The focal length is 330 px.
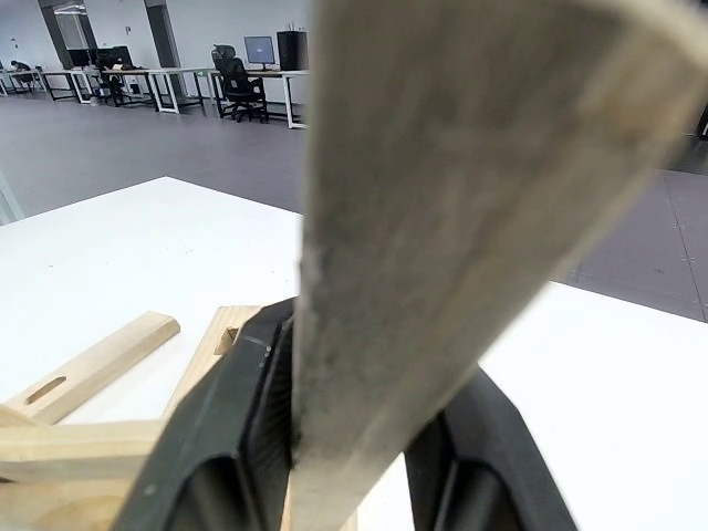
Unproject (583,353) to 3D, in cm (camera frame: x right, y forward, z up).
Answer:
(19.8, 28.8, -5.9)

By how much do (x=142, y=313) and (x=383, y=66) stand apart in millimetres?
397

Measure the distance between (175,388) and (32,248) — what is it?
39.7cm

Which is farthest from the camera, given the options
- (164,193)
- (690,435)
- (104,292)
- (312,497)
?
(164,193)

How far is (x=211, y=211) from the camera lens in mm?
571

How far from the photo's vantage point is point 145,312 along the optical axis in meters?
0.334

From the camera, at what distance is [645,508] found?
19.1 centimetres

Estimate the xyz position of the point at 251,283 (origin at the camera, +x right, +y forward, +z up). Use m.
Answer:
(-0.119, 0.397, 0.001)

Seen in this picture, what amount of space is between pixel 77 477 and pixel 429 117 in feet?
0.624

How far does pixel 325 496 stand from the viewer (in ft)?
0.280

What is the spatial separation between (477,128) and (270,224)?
20.36 inches

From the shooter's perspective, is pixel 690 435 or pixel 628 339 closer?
pixel 690 435

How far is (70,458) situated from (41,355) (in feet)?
0.817

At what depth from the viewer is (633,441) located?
0.224 m

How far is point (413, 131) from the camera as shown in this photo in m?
0.037

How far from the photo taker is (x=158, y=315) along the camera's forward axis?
1.080ft

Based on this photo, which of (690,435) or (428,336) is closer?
(428,336)

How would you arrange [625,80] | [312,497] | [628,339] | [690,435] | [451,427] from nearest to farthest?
[625,80], [451,427], [312,497], [690,435], [628,339]

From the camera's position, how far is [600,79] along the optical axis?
0.109 feet

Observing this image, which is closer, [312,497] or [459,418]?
[459,418]

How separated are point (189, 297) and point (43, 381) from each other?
0.145 m

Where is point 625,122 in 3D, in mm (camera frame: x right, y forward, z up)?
(28, 34, 17)

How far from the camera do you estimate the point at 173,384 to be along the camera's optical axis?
28.0 centimetres
